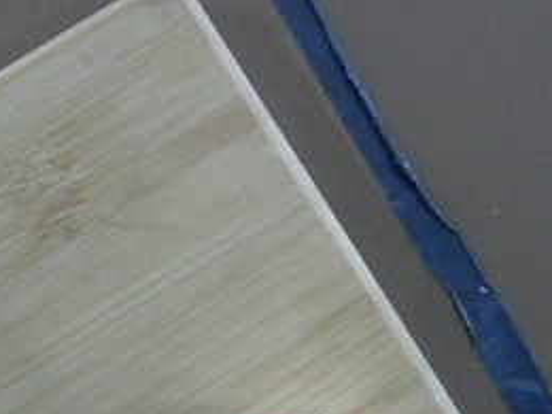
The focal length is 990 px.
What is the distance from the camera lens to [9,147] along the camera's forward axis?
18.3 cm

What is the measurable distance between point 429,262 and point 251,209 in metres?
0.041

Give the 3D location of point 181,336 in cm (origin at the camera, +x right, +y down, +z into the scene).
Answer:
(-1.8, 2.4, 18.3)

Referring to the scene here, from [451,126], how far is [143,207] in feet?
0.219

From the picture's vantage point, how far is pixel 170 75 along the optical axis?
18.6 centimetres

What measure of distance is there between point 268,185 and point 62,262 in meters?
0.041

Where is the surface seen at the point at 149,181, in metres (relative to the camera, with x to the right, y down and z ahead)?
(-0.024, -0.005, 0.185)

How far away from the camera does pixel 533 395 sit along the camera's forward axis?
20.4 centimetres

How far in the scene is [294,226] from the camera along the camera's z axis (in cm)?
18.6

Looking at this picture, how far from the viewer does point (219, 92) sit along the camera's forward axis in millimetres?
187

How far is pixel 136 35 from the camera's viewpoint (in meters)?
0.186

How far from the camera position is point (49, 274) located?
0.598ft

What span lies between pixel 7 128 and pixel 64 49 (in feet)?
0.060

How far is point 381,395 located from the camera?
186mm

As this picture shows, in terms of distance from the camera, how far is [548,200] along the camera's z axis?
0.677 feet

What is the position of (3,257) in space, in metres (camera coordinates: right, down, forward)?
(-0.051, 0.009, 0.182)

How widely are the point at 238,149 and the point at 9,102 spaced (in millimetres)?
44

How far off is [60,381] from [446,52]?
102mm
